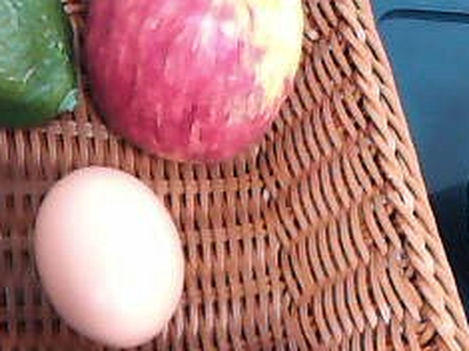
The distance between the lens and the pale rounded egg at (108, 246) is 26.4 cm.
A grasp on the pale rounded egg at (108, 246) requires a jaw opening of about 4.3 cm.
